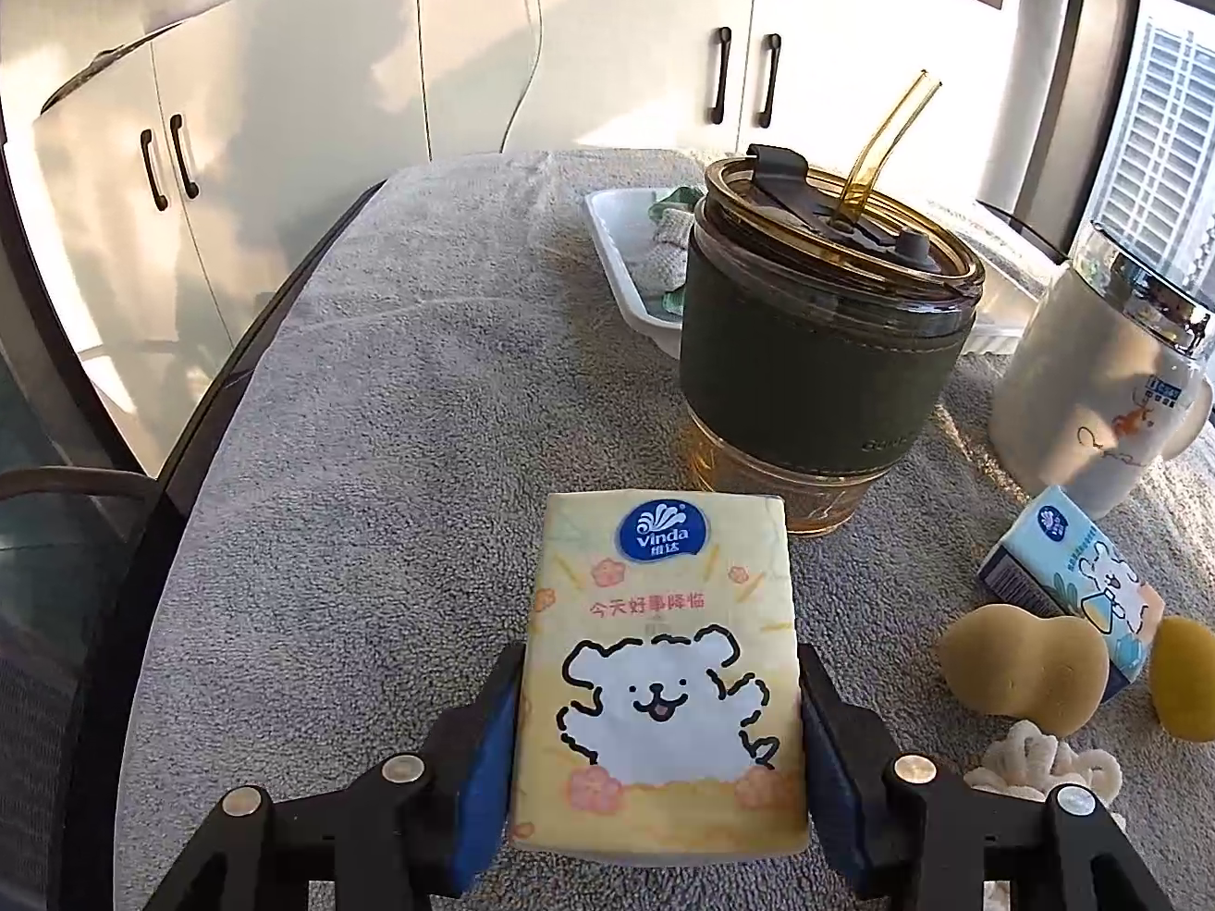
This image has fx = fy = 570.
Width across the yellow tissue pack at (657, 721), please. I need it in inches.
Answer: Something like 2.0 inches.
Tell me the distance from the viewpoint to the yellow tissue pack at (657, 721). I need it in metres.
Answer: Roughly 0.095 metres from the viewpoint.
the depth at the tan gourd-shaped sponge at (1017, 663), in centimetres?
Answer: I'd estimate 13.8 centimetres.
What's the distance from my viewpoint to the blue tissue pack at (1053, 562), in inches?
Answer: It's about 6.5 inches away.
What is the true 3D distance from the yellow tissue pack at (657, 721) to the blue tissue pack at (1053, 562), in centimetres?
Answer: Close to 15.8 centimetres.
